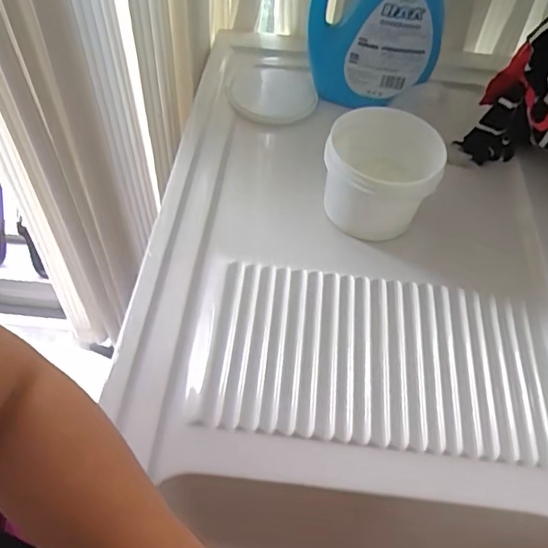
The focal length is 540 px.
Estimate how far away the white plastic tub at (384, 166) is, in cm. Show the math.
Edge pixels: (384, 107), (384, 240)
Actual size ≈ 14.0 cm
Size in the image = 240 − 107 = 133 px
Depth = focal length × actual size ÷ size in the image = 540 × 14.0 ÷ 133 = 56.8 cm
